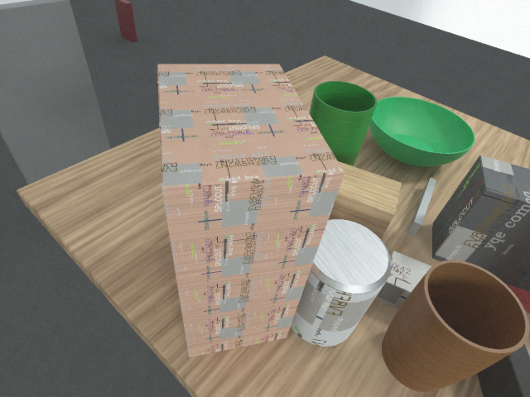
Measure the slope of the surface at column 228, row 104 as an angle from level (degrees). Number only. 0
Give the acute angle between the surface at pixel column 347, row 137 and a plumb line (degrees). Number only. 0
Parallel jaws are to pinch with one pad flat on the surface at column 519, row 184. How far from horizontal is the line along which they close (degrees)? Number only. 90
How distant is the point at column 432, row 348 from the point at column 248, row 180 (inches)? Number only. 7.9
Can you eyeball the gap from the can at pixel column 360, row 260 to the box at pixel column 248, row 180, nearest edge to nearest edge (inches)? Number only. 0.2
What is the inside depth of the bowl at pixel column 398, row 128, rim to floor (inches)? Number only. 2.1
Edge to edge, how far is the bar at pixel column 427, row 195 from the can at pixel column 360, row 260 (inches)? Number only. 5.5
